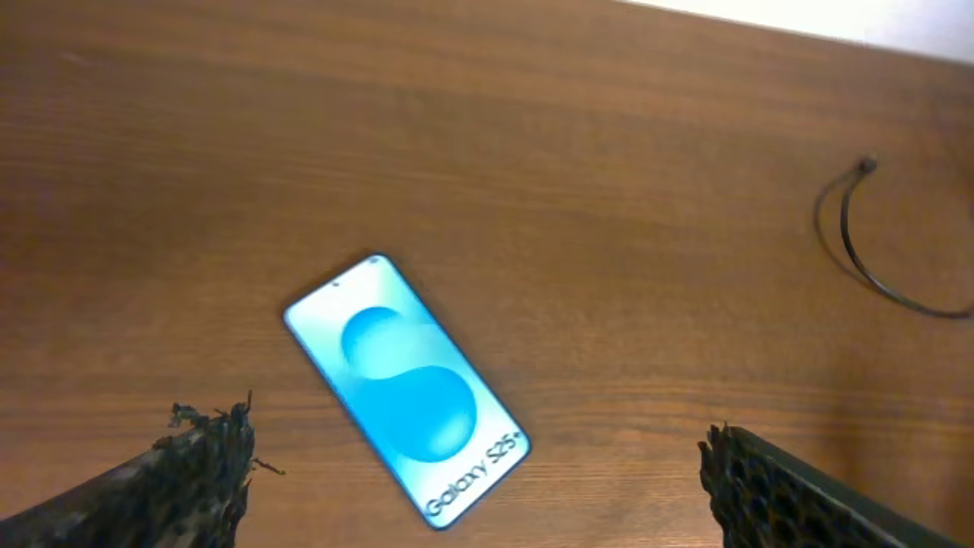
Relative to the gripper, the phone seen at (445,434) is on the left.
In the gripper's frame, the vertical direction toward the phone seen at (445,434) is down.
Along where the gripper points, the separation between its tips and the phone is 14.6 centimetres.
